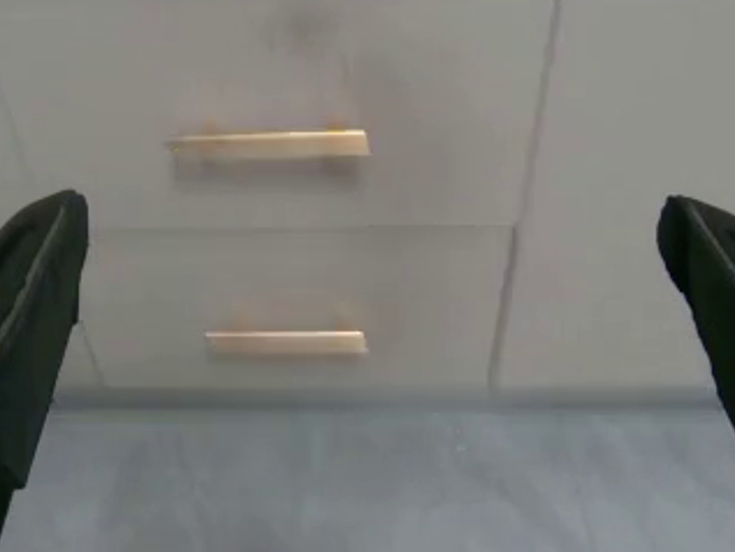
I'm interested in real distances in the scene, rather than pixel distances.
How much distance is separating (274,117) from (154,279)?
8.82 inches

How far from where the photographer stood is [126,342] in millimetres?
787

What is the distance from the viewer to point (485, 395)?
86.0 centimetres

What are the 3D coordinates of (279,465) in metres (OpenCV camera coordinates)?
(-0.092, 0.195, 0.793)

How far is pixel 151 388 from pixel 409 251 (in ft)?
1.15

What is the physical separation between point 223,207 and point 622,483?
0.49m

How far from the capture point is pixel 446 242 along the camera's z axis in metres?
0.69

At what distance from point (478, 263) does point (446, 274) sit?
0.03 m

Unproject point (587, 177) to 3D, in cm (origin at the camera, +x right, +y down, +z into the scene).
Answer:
(18.4, -8.3, 64.1)

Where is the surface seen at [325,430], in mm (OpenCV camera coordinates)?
(-46, 165, 822)

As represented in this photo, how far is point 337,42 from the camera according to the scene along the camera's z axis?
0.54 m

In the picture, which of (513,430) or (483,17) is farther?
(513,430)

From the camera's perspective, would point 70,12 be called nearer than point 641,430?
Yes

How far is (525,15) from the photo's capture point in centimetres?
53.1

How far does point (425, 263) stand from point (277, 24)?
0.892 ft

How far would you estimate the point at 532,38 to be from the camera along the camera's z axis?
545 millimetres

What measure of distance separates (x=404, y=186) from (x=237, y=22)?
200 mm

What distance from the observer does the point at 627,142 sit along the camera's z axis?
0.62m

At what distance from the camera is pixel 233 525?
0.75 meters

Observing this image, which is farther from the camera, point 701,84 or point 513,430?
point 513,430

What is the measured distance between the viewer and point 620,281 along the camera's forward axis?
0.73 metres
